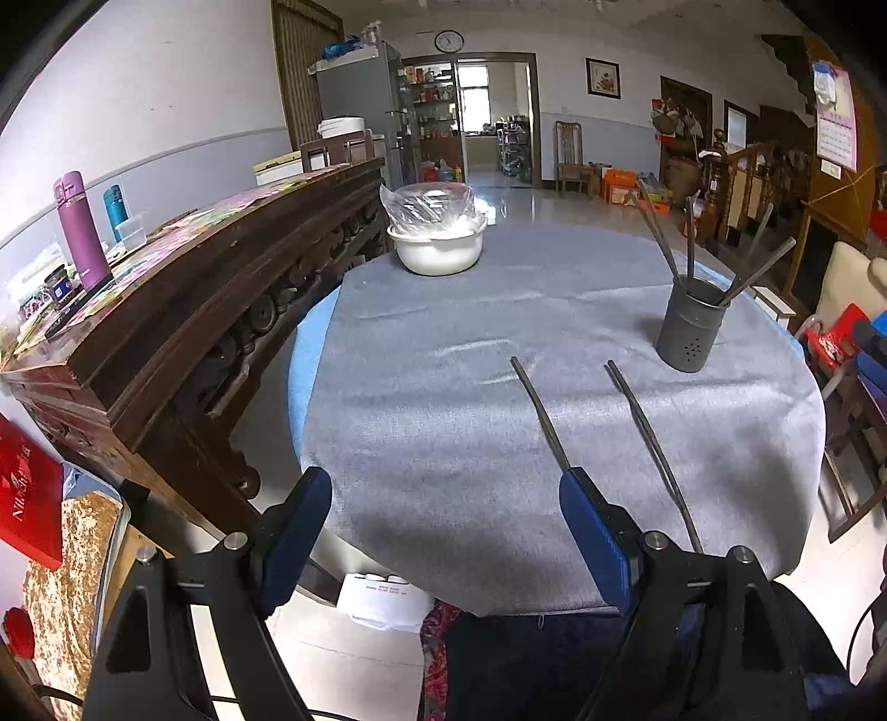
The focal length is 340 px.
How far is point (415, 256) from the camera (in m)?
0.561
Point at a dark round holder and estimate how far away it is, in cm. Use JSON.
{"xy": [691, 324], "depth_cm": 31.2}
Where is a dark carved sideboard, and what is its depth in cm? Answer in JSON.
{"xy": [248, 294], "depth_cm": 39.0}
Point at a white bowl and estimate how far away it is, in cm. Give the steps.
Position in the image: (426, 256)
Edges: (396, 251), (481, 248)
Size in pixels = √((481 - 396)² + (251 - 248)²) = 85 px
Physical size ≈ 15.2 cm
Distance = focal length · physical size / size in pixels = 340 · 15.2 / 85 = 60.8 cm
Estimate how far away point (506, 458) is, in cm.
29.0
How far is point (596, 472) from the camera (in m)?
0.269
